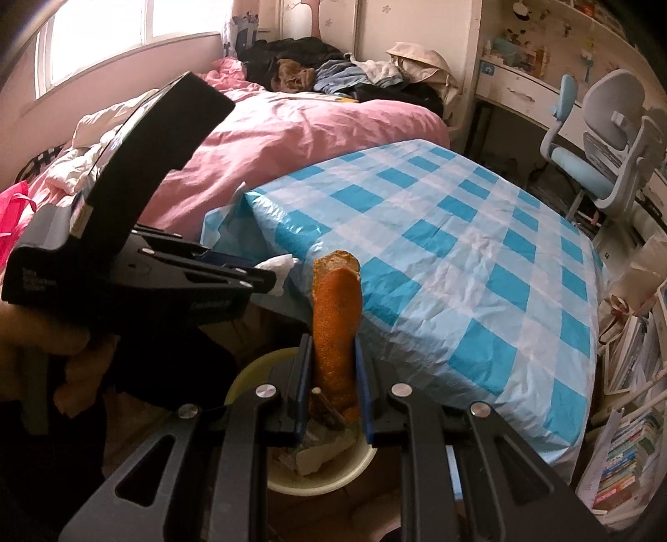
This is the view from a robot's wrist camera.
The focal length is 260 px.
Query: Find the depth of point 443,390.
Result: 19.2 centimeters
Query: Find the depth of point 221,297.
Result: 10.1 centimeters
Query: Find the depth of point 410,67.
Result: 78.9 centimeters
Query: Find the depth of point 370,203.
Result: 32.2 centimeters
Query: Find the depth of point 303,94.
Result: 75.6 centimeters
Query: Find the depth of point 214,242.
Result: 26.9 centimeters
